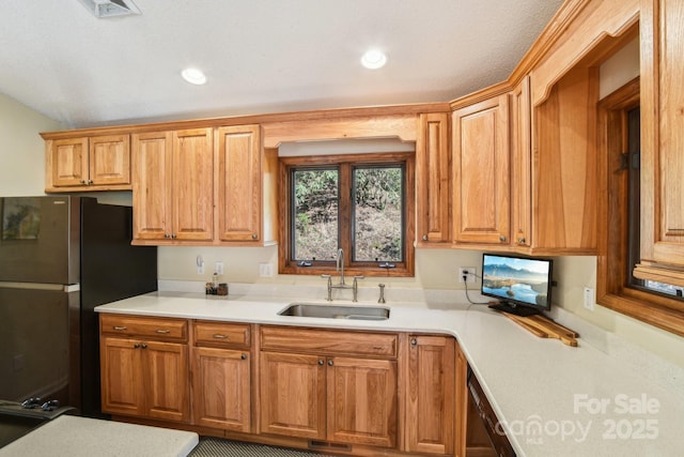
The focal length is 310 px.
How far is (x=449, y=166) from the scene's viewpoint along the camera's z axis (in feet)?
6.63

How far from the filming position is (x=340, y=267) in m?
2.53

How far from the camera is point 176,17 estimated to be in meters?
1.71

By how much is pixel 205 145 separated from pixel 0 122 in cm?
165

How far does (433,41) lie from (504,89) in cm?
48

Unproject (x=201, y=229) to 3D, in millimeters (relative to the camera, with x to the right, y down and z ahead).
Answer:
(-1078, 8, 2355)

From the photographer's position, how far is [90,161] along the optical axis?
2.55 meters

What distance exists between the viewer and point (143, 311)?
213 cm

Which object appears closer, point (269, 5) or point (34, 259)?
point (269, 5)

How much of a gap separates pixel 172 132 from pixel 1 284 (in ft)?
5.13

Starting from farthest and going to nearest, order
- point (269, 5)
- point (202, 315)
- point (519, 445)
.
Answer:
1. point (202, 315)
2. point (269, 5)
3. point (519, 445)

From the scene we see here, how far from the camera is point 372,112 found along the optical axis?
6.94 feet

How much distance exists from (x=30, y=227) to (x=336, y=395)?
7.61 ft

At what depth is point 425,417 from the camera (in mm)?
1804

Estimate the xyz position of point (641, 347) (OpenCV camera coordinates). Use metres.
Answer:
(1.19, 0.47, 1.22)

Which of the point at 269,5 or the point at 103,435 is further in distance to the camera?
the point at 269,5

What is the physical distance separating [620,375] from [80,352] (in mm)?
3062

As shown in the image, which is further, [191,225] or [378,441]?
[191,225]

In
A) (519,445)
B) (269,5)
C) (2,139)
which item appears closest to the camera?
(519,445)

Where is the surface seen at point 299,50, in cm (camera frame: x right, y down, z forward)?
(-25, -106, 184)

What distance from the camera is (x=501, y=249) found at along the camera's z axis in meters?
1.76

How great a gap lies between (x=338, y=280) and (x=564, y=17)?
2032 millimetres

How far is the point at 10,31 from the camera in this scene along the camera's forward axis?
188cm
